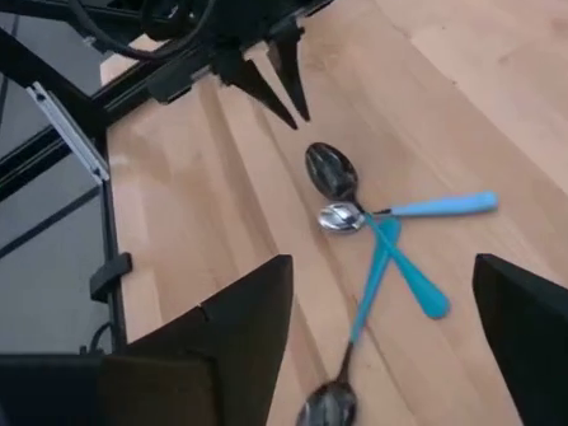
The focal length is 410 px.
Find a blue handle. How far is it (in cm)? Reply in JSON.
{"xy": [477, 202], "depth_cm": 34.1}
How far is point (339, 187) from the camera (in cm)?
38.7
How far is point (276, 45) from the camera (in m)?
0.334
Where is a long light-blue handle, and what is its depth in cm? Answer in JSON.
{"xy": [389, 224], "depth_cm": 36.6}
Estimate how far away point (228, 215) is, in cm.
44.6
